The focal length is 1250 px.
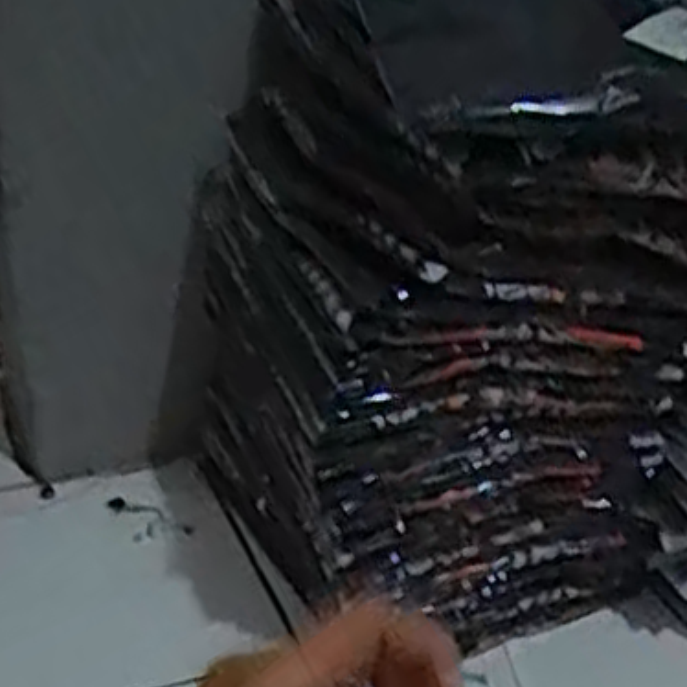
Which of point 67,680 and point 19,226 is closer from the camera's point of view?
point 67,680

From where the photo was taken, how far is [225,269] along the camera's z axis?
106.8 cm

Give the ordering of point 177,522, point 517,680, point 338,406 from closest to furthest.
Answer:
point 338,406
point 517,680
point 177,522

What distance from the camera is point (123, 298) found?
136.2 cm

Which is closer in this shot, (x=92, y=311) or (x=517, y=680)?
(x=517, y=680)

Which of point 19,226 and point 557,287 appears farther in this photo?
point 19,226

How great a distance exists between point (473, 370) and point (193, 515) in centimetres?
38.3

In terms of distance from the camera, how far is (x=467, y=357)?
82.6cm

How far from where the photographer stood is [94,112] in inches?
47.89

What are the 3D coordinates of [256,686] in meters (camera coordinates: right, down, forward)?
(-0.024, 0.093, 0.333)

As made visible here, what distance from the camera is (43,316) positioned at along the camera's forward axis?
1.319 meters

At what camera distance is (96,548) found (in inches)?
43.59

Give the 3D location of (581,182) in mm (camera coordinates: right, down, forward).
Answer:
(143, -95, 782)

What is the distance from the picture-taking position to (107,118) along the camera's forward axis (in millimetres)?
1225

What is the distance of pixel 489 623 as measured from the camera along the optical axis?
0.953 m

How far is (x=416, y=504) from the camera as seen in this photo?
880 mm

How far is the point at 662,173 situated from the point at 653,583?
1.185 feet

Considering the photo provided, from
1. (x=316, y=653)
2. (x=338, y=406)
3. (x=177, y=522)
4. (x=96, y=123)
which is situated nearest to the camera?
(x=316, y=653)

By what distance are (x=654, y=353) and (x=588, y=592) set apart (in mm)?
213

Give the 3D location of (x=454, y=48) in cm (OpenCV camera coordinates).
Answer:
(6.8, -18.1, 80.8)

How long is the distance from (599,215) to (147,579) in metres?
0.537

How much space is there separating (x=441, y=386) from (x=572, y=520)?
0.180 meters

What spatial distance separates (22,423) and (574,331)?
67.4 cm
